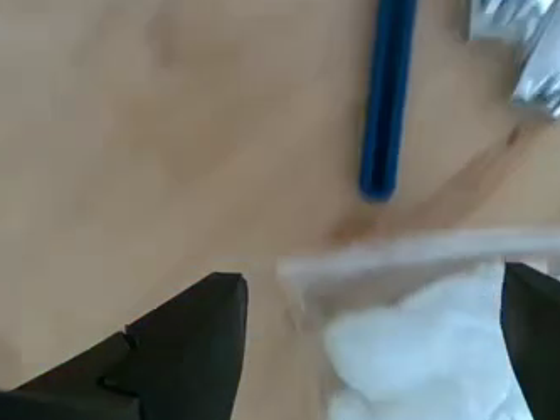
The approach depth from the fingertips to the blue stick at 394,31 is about 5.8 cm.
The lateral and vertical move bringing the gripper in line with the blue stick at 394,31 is 0.9 cm right and 4.5 cm up.
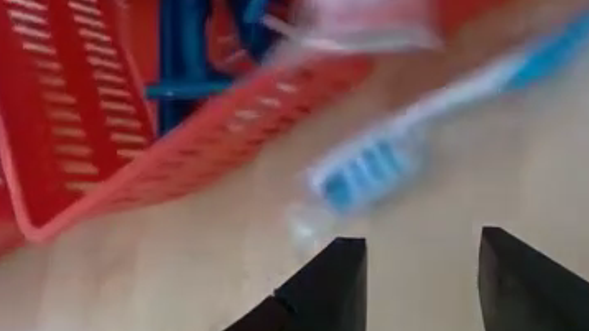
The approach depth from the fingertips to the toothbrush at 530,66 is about 6.6 cm.
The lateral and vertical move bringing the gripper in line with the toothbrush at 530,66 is 3.8 cm right and 2.5 cm up.
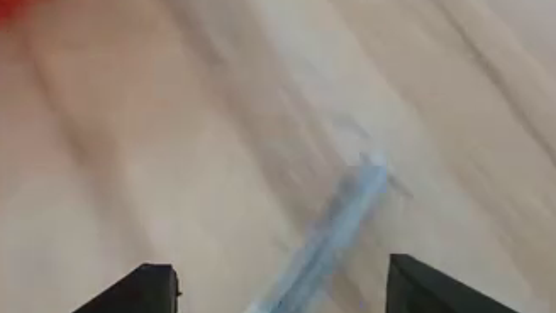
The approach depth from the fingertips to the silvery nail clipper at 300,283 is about 3.4 cm.
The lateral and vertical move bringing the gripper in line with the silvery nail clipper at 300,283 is 0.9 cm right and 2.3 cm down.
